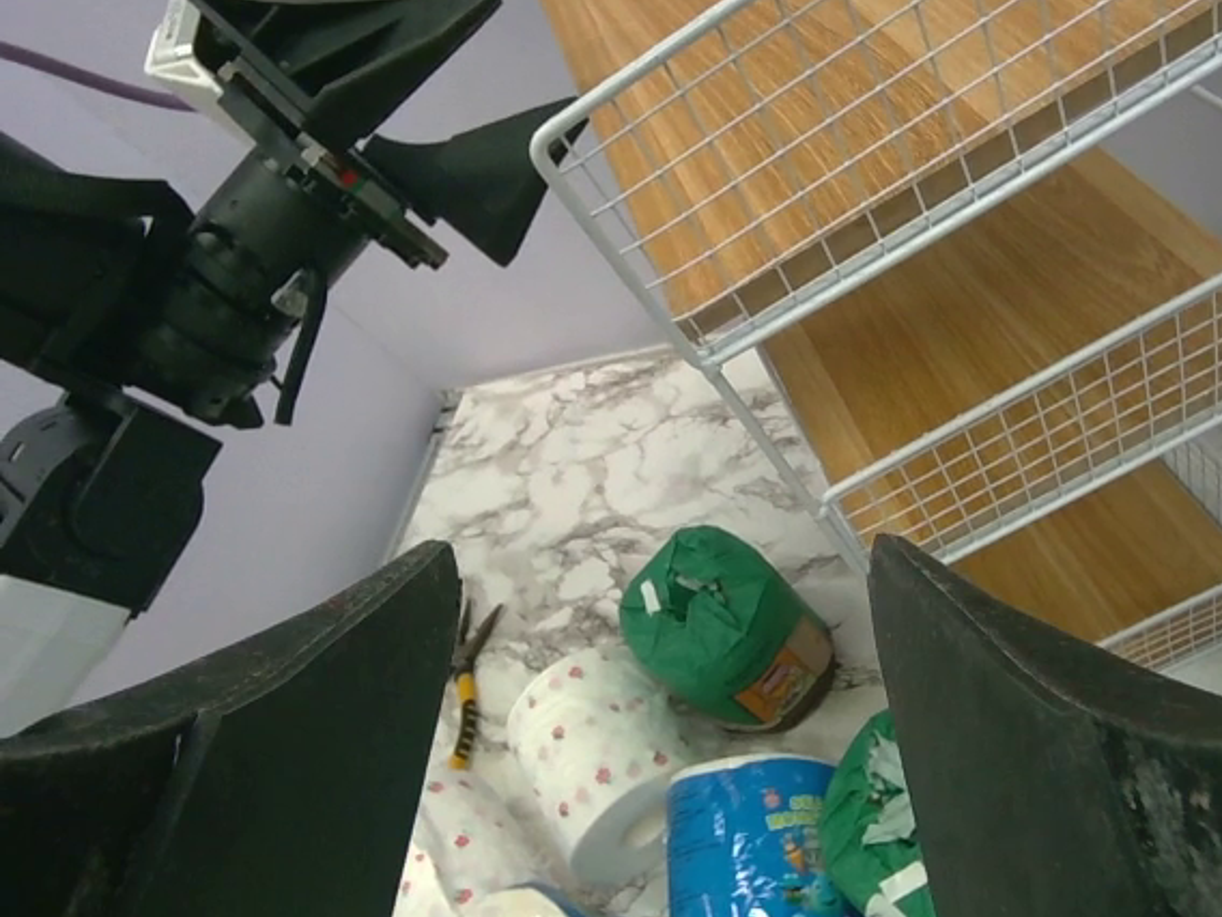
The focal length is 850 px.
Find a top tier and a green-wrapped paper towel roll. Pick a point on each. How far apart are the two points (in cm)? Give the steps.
Top tier: at (810, 95), depth ≈ 25.5 cm
Green-wrapped paper towel roll: at (715, 623), depth ≈ 51.6 cm
Gap across the image ≈ 21.5 cm
Depth gap = 51.6 − 25.5 = 26.1 cm
Straight-line distance = √(gap across the image² + depth gap²) = √(21.5² + 26.1²) = 33.8 cm
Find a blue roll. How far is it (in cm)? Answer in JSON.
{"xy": [754, 892], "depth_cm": 43.8}
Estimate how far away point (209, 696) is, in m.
0.081
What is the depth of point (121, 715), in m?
0.076
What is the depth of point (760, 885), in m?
0.439
